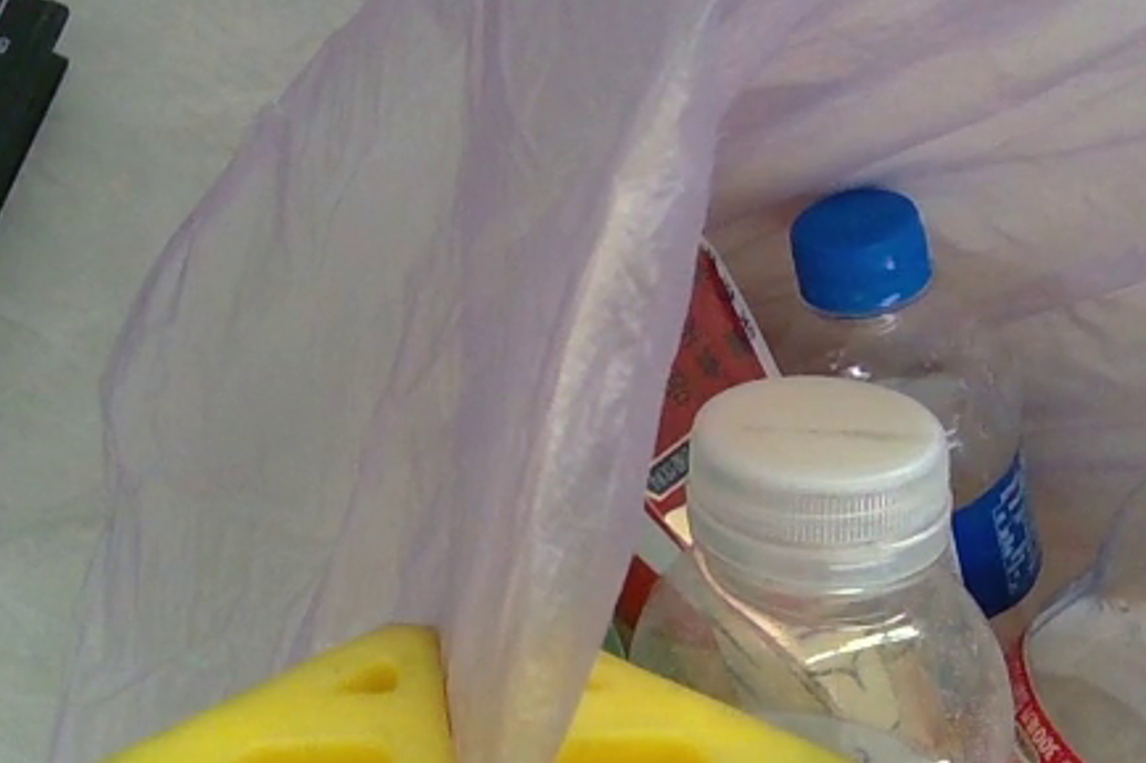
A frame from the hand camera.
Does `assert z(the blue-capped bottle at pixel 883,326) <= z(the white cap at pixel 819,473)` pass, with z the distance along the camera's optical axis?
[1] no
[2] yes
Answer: 1
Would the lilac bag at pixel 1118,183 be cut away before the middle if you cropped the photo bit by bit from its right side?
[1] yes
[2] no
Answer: 1
